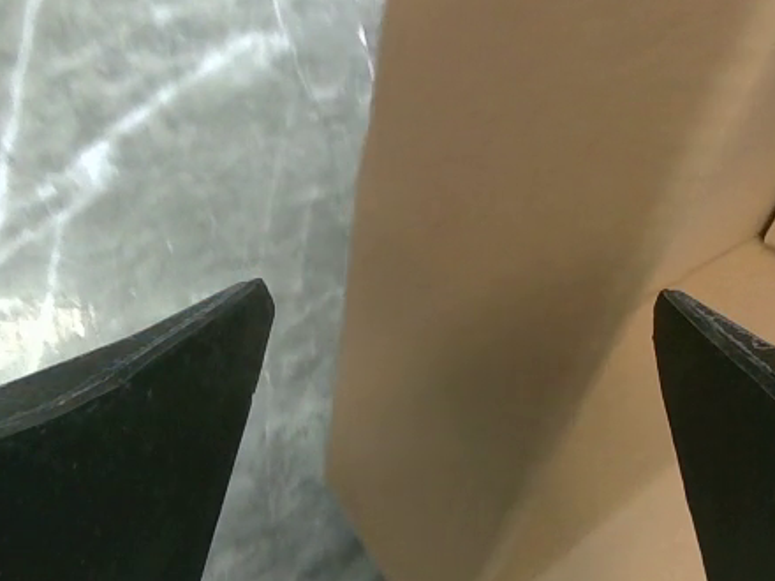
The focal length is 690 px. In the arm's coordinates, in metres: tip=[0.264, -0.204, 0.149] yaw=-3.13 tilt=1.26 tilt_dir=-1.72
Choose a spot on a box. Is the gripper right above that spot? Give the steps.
Box: at (654, 25)
Going straight down, the gripper lands at: (458, 301)
Offset right in the picture ≈ -0.006 m, after correcting for the viewing angle (in raw pixels, the point is right of the landing spot)
Offset up in the picture ≈ 0.023 m
Picture right, in the arm's axes = (cos(yaw), sin(yaw)) = (cos(-3.13), sin(-3.13)) = (-1.000, -0.012)
Picture up, in the arm's axes = (-sin(yaw), cos(yaw)) = (0.012, -1.000)
Move = offset right × picture right + offset up × picture up = -0.006 × (-1.000, -0.012) + 0.023 × (0.012, -1.000) = (0.006, -0.023) m
Goal = tip + move = (0.264, -0.204) + (0.006, -0.023) = (0.270, -0.227) m
Length of the move = √(0.006² + (-0.023)²) = 0.024 m
Lined up (within 0.02 m)? 0.024 ≥ 0.02, so no
